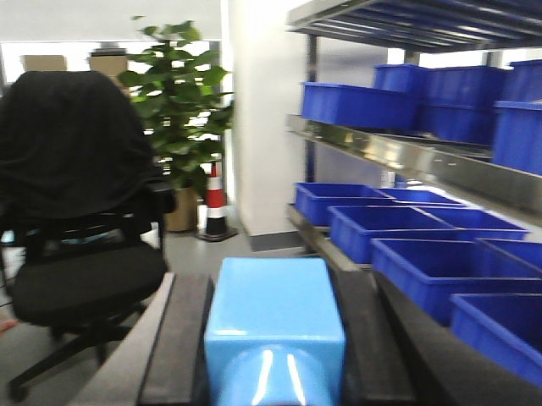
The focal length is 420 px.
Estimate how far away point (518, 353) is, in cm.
101.5
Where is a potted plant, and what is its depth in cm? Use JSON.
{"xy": [178, 97], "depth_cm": 253.2}
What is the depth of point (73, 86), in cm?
171.3
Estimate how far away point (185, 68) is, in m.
2.633
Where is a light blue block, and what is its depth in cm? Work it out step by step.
Location: (275, 334)
Opposite edges: (206, 331), (343, 331)
Size in pixels = 343 - 206 = 137 px
Real size ≈ 2.7 cm
Depth = focal length * real size / size in pixels = 420 * 2.7 / 137 = 8.3 cm
